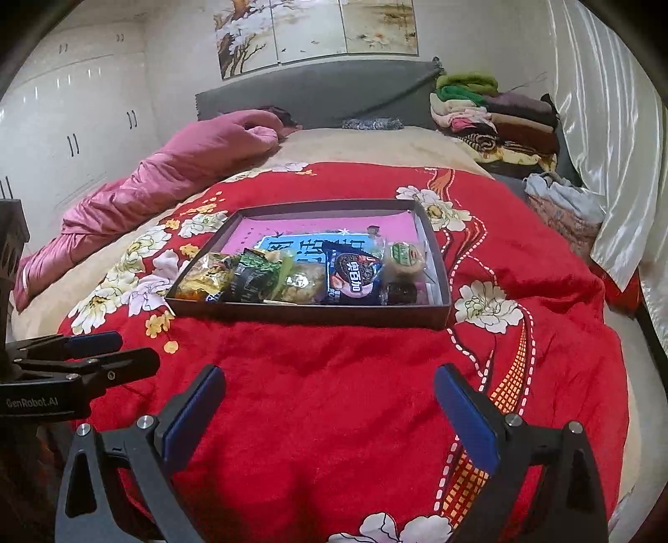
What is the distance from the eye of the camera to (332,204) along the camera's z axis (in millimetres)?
390

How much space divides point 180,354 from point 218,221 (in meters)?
0.280

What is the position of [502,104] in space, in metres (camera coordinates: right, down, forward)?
(1.119, -1.233, 1.047)

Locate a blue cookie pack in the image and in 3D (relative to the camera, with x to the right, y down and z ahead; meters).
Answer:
[355, 277], at (0.022, -0.013, 0.236)

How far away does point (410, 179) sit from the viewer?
1.741 feet

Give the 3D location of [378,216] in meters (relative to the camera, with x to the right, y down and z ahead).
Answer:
(0.073, -0.116, 0.378)

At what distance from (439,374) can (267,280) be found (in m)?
0.190

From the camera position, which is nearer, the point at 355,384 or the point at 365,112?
the point at 355,384

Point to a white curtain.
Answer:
(605, 125)

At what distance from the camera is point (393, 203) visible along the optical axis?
371mm

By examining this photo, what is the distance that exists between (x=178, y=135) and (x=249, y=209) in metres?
0.639

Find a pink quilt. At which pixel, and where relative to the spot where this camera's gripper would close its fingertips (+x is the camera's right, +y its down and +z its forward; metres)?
(175, 175), offset (-0.504, -0.414, 0.526)

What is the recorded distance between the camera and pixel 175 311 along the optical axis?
0.845 ft

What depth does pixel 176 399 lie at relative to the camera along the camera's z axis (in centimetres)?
7.7

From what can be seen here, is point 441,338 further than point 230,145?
No

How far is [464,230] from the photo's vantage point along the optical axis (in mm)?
334

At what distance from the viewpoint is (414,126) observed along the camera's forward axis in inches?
63.09

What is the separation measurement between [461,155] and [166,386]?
108.2 centimetres

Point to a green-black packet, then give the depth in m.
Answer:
(254, 280), 0.244 m

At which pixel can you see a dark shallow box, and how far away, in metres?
[308,314], 0.224 metres

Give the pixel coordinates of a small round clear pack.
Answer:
[403, 257]

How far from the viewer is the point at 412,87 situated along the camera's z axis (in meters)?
1.442

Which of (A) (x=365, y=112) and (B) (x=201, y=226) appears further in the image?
(A) (x=365, y=112)
